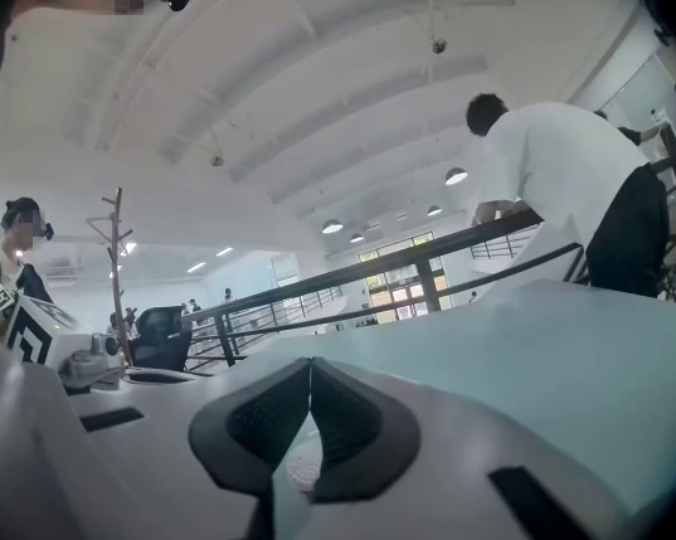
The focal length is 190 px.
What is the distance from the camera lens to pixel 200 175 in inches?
119.38

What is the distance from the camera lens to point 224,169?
133.92 inches

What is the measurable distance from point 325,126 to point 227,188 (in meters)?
2.558

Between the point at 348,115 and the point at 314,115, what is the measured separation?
64.0 centimetres

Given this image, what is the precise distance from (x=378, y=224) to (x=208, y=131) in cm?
544.9

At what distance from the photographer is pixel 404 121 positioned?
11.292ft

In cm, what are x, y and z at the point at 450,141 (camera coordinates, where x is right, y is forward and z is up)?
(299.5, 405.7, 327.7)

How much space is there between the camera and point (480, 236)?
0.745m

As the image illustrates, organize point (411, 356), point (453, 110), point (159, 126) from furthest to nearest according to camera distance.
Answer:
point (453, 110), point (159, 126), point (411, 356)

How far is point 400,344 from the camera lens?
0.537m

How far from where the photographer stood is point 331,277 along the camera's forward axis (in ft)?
3.162

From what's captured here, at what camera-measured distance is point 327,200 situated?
5546mm

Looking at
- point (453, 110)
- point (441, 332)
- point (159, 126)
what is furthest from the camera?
point (453, 110)

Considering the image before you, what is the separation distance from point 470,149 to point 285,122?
4688 mm

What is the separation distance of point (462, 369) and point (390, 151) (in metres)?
5.217

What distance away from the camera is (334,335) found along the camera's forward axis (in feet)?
2.641

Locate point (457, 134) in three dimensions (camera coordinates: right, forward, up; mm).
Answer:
(3091, 3790, 3344)

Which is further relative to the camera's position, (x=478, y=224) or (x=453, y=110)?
(x=453, y=110)

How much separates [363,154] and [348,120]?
3.669 ft

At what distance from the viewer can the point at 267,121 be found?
2.681 metres

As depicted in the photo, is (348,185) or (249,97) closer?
(249,97)

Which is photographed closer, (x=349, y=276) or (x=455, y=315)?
(x=455, y=315)

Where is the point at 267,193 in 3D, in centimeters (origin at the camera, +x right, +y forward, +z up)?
(-188.9, 470.5, 210.6)
